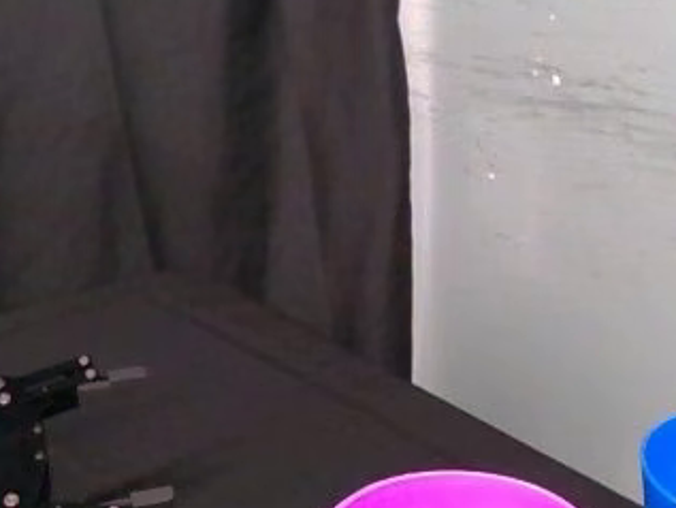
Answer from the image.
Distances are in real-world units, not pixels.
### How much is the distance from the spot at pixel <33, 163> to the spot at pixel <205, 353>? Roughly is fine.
26cm

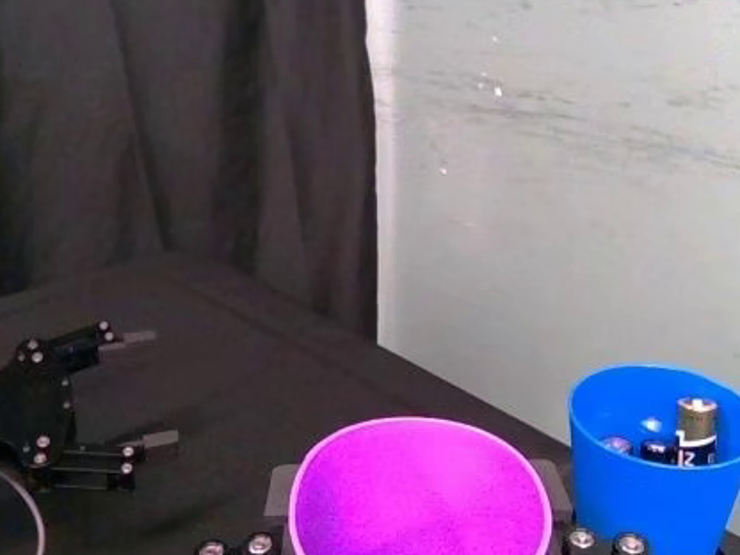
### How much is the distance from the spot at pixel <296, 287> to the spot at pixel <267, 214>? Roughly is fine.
12cm

